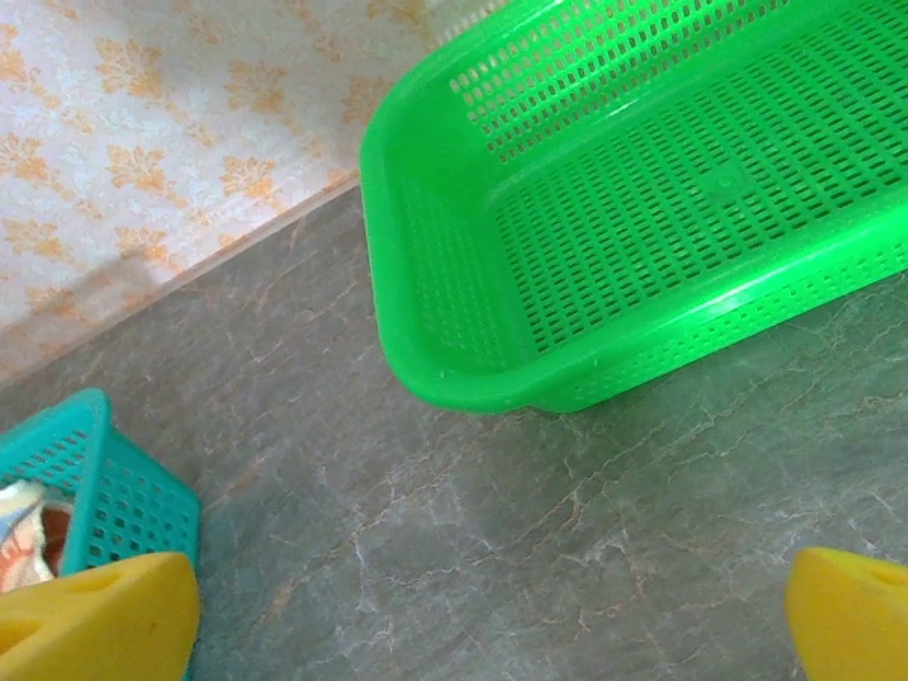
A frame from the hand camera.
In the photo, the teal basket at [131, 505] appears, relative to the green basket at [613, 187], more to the left.
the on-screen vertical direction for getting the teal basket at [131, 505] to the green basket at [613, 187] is up
